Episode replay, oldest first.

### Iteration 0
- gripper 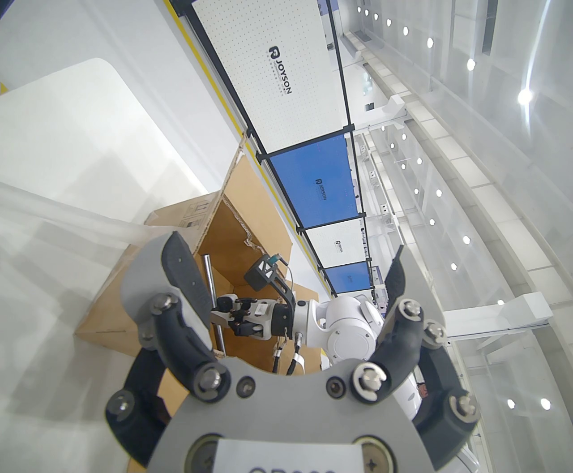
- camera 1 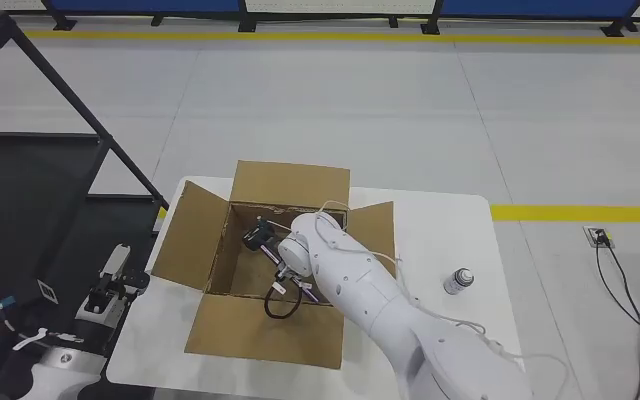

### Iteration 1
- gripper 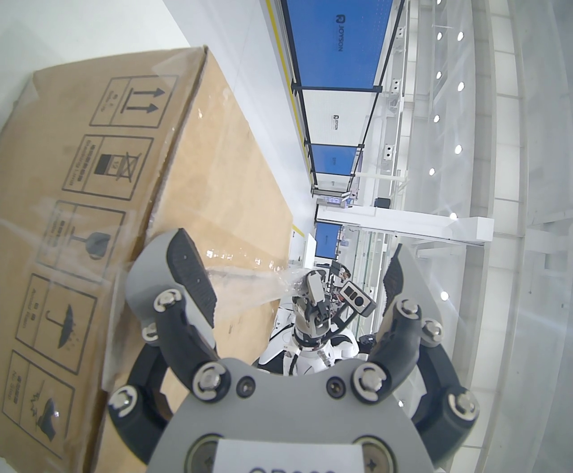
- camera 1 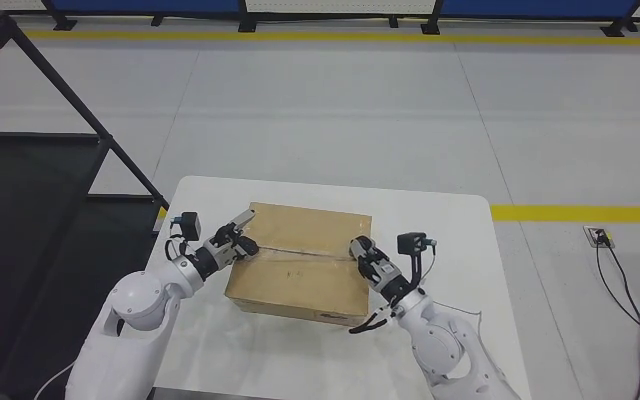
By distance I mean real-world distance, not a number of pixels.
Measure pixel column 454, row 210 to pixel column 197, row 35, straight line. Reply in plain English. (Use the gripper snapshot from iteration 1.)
Taking depth into account, pixel column 454, row 210 and pixel column 197, row 35 are 5.72 m apart.

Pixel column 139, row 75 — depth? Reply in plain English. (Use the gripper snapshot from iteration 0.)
Pixel column 139, row 75 lies at roughly 1.16 m from the camera.

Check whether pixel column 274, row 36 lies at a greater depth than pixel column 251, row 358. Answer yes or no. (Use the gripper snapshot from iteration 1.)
yes

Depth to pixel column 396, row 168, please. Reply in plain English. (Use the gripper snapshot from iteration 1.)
The range from the camera to pixel column 396, row 168 is 5.88 m.

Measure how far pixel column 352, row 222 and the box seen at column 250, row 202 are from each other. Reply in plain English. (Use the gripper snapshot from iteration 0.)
The 3D distance between pixel column 352, row 222 and the box seen at column 250, row 202 comes to 3.34 m.

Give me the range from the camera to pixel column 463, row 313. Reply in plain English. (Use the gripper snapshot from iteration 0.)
By my estimate, pixel column 463, row 313 is 4.59 m from the camera.

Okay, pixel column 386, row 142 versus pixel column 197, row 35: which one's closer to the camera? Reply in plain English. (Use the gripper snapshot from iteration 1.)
Between pixel column 386, row 142 and pixel column 197, row 35, the one that comes first in depth is pixel column 197, row 35.

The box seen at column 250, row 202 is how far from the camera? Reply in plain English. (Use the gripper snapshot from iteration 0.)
Looking through the camera, the box seen at column 250, row 202 is about 0.45 m away.

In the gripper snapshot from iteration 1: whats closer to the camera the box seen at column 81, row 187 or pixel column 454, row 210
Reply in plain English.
Comparing the box seen at column 81, row 187 with pixel column 454, row 210, the nearer to the camera is the box seen at column 81, row 187.

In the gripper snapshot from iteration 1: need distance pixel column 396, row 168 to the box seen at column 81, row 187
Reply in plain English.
The distance from pixel column 396, row 168 to the box seen at column 81, row 187 is 6.78 m.

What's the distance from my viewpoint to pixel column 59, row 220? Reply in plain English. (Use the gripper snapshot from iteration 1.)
Pixel column 59, row 220 sits 0.10 m from the camera.

